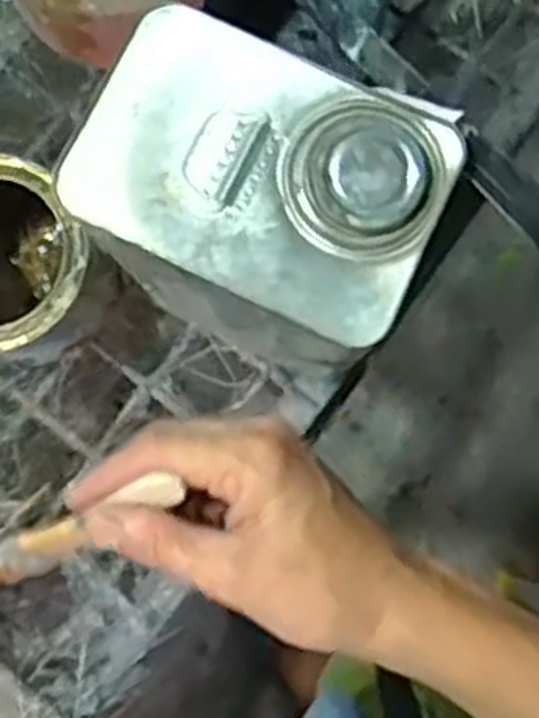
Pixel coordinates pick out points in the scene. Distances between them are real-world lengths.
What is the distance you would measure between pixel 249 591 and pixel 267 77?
0.685ft

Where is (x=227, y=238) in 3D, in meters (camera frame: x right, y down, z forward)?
(-0.018, -0.052, 0.419)

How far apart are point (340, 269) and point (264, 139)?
0.212ft

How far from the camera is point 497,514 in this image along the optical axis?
1.409 meters

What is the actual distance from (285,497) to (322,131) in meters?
0.151

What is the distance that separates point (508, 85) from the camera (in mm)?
673

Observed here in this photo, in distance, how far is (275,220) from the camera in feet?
1.379

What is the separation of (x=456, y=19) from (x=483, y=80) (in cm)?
4.8

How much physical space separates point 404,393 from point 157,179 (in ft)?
3.452

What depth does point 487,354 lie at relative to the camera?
4.635ft

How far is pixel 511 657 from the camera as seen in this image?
15.58 inches

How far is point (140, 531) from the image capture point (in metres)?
0.395

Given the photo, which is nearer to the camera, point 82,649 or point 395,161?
point 395,161

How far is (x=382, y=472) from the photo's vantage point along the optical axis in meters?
1.429

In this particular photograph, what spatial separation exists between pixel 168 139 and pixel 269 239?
0.062 meters

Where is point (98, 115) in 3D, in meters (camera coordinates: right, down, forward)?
(-0.074, -0.105, 0.416)

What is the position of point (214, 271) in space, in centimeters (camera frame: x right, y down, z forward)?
(-2.3, -3.8, 41.8)

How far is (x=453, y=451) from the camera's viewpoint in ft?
4.654

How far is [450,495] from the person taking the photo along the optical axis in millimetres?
1419
